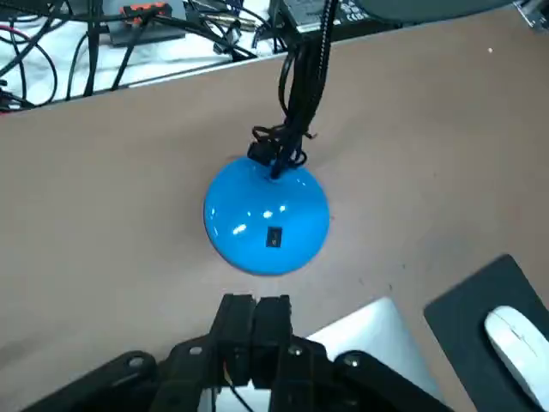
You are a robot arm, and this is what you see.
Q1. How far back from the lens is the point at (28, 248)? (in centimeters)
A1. around 30.4 cm

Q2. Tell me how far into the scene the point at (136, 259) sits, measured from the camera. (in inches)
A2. around 12.7 in

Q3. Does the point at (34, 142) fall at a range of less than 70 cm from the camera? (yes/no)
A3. yes

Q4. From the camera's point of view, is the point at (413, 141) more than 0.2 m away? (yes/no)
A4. yes

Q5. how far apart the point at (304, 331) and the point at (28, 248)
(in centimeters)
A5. around 27.4 cm

